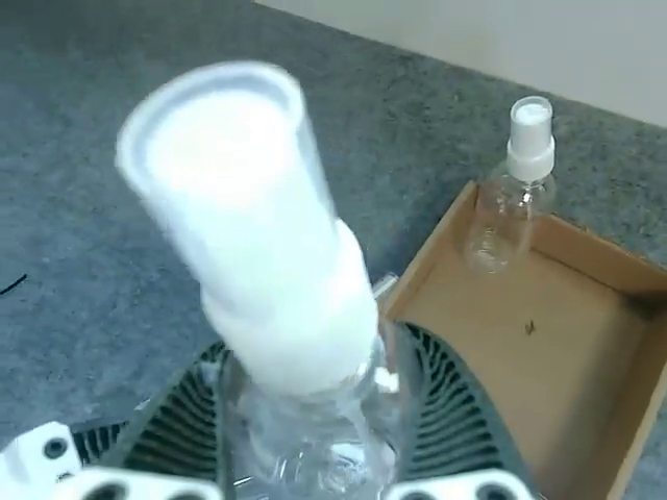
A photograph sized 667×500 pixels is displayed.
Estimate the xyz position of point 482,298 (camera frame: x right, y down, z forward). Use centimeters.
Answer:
(9.3, 3.3, 32.1)

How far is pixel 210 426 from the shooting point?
0.087 metres

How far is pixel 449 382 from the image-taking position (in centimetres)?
9.8

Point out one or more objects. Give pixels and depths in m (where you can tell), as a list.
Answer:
- clear bottle [302,438]
- cardboard box [568,354]: 0.300 m
- capped bottle [509,203]: 0.268 m

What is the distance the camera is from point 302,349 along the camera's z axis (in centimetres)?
8.0

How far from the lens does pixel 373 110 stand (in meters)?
0.403

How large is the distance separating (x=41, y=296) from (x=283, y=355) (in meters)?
0.348

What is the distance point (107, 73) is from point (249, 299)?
0.471 metres

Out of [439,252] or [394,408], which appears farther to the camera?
[439,252]

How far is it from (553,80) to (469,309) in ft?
0.714

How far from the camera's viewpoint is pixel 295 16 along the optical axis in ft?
1.523

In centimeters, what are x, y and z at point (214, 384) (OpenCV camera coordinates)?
(-2.6, 2.7, 9.4)

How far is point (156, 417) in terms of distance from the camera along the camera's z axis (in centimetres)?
8.4

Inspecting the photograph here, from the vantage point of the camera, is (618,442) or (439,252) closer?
(618,442)

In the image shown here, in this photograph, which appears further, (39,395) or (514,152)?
(39,395)

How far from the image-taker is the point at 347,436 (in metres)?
0.097

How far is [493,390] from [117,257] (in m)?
0.287

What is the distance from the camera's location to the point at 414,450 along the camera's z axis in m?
0.085
